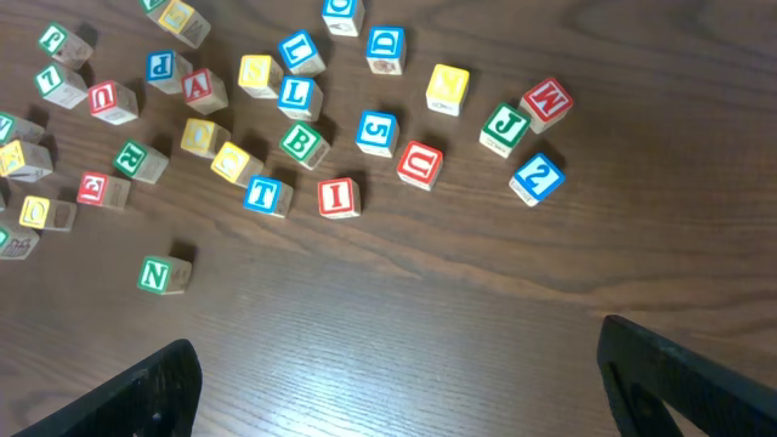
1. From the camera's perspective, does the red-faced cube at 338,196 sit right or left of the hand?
Left
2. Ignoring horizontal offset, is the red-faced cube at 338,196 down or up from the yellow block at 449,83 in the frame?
Down
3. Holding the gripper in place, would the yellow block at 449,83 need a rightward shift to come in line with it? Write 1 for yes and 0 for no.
0
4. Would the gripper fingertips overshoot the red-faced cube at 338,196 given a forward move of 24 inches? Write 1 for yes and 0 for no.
1
